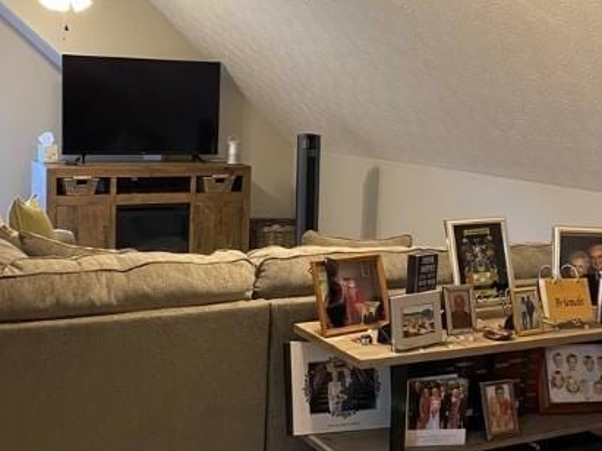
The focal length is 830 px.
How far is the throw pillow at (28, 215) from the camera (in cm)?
430.1
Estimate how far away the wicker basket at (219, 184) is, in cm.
685.5
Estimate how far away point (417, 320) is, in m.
2.40
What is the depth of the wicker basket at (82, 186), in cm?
640.2
